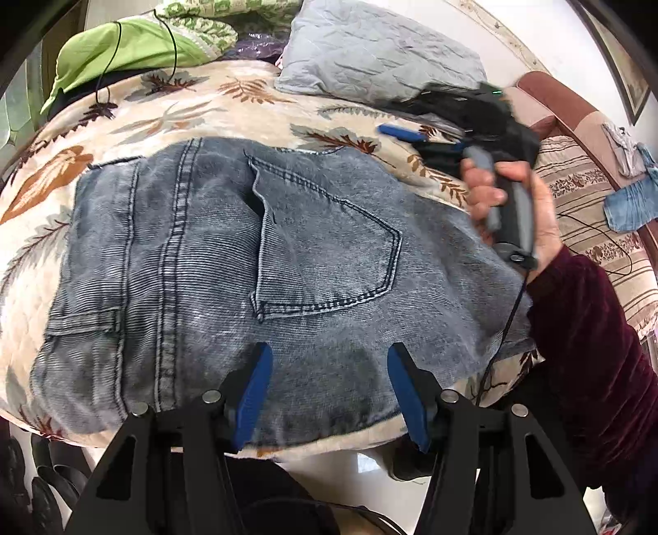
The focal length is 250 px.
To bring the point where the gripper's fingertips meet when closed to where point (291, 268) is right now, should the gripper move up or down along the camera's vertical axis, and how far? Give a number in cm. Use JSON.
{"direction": "up", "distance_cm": 4.3}

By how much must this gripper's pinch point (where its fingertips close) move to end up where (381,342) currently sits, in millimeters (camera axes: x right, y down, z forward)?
(34, 3, 25)

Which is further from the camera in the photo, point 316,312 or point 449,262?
point 449,262

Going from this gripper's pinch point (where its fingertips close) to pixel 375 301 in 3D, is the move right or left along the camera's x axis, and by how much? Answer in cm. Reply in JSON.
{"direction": "right", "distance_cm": 3.3}

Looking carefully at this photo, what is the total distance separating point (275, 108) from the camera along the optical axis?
329 mm

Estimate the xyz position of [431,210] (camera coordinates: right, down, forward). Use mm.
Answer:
(117, -81, 263)

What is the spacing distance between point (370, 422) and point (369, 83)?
0.56m

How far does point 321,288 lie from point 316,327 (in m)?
0.03

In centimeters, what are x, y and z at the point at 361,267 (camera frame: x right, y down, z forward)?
(2.4, -1.1, 18.3)

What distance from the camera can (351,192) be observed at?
0.728 feet

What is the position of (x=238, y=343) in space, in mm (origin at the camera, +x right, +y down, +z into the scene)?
(-43, 30, 114)

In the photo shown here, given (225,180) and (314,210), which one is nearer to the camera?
(225,180)

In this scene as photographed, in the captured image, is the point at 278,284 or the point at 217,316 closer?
the point at 217,316

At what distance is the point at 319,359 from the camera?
132mm

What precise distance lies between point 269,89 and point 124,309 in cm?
47.2

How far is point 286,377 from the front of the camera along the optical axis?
0.390 ft

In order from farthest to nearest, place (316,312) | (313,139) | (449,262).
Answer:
(313,139)
(449,262)
(316,312)

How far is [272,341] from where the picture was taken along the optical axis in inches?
4.91

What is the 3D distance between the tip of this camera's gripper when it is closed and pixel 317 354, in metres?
0.008

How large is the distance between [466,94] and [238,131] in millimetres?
258

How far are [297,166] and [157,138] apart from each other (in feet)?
0.62

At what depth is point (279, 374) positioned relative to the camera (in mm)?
118

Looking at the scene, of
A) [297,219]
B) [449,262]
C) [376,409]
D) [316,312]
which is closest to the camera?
[376,409]

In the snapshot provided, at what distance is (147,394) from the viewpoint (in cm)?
8.4

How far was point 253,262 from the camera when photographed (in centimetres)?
12.9

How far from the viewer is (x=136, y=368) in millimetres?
86

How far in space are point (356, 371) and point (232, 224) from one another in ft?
0.35
